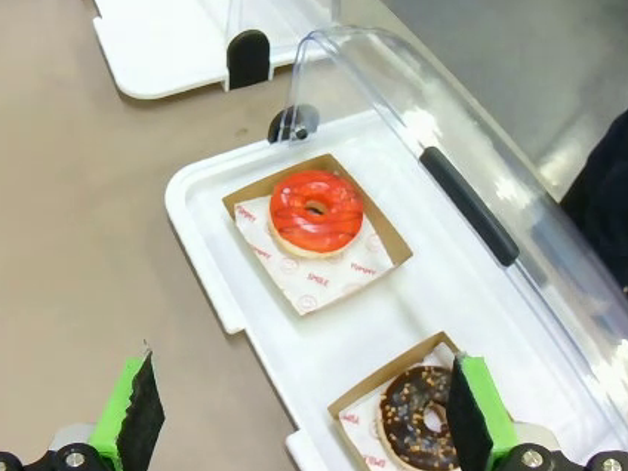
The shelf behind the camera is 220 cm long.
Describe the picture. A gripper with green and black fingers is over a white tray with an open clear lid, holding a red-glazed donut and a chocolate donut with sprinkles, each in a paper-lined cardboard holder.
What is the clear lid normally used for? Covering and protecting food
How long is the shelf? 220 cm
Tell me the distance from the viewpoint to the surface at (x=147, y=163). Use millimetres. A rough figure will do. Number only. 552
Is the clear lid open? Yes, the clear lid is raised open.
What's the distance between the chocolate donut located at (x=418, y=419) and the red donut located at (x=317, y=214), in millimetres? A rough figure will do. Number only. 210
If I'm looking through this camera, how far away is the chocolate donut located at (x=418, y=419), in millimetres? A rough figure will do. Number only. 412
